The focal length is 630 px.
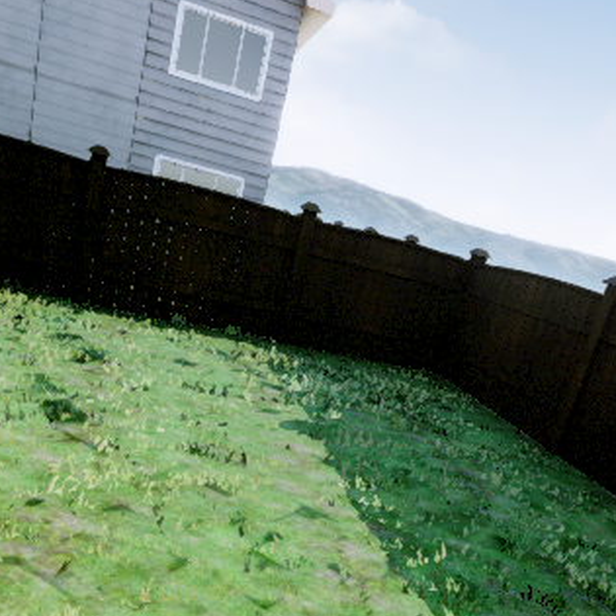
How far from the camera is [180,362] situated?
771cm

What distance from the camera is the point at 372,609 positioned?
10.8 feet

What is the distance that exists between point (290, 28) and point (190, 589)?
45.5 feet

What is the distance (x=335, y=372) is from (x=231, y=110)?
814cm

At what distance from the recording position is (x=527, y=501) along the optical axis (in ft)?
18.6

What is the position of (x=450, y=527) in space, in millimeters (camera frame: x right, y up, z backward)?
(1134, -1746, -4686)

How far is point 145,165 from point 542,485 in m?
11.4

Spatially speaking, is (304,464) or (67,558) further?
(304,464)

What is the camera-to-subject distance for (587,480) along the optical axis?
6.87 m

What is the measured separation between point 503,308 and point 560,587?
6.32 m

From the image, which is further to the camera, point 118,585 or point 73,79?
point 73,79

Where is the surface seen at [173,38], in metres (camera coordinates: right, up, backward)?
(-2.78, 5.39, -14.46)

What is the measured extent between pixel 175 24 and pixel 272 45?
2.06 meters

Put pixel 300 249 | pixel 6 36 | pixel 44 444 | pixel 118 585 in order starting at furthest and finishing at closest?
1. pixel 6 36
2. pixel 300 249
3. pixel 44 444
4. pixel 118 585

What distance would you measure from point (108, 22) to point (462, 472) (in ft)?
40.0

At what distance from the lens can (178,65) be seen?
14.6 meters

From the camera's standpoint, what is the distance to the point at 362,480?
511 cm

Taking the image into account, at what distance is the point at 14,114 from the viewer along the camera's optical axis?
14037mm

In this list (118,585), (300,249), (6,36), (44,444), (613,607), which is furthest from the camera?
(6,36)

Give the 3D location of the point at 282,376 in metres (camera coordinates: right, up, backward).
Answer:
(-0.32, -0.95, -8.12)

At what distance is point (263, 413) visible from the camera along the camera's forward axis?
6461 mm

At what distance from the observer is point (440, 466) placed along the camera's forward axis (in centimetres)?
612

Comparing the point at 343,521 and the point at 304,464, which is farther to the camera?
the point at 304,464
